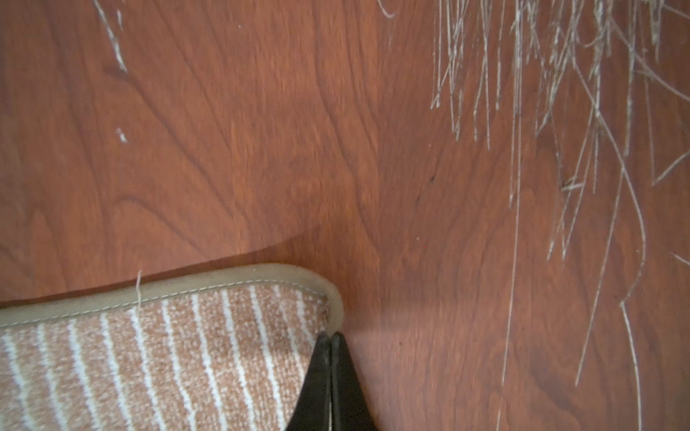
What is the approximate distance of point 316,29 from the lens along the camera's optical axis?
10.6 cm

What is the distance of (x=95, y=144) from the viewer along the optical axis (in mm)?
103

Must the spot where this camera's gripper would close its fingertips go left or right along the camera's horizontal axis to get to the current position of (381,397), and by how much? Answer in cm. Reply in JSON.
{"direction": "right", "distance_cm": 2.2}

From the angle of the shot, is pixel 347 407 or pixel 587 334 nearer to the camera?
pixel 347 407

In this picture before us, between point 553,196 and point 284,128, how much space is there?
0.13 meters

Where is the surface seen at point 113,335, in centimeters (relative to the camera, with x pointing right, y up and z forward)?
(-9.8, -5.1, 10.7)

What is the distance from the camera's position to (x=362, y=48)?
107mm

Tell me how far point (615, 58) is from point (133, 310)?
0.809 feet

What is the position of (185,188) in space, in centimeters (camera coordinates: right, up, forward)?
(-6.5, 1.0, 10.6)

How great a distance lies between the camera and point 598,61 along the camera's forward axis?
0.11 metres

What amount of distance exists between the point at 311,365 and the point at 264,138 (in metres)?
0.09

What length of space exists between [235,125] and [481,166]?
4.45 inches

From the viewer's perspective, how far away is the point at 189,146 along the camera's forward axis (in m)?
0.10

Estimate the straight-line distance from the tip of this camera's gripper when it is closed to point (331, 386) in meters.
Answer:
0.03

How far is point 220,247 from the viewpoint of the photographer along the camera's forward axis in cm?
10.8

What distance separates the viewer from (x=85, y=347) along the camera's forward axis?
10.7 cm

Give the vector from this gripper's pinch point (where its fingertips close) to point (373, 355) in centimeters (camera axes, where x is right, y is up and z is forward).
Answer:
(1.8, -1.2, 1.8)

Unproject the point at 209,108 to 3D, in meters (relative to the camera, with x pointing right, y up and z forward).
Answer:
(-0.054, 0.042, 0.105)

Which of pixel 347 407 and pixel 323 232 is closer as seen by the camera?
pixel 347 407

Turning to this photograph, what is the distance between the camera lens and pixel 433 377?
0.379 ft

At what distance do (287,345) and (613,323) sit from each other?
6.28 inches

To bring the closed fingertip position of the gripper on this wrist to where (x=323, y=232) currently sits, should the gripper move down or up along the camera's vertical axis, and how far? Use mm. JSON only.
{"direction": "up", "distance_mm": 42}

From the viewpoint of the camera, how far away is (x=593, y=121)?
11.4cm

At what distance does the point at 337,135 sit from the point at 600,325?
0.509 feet
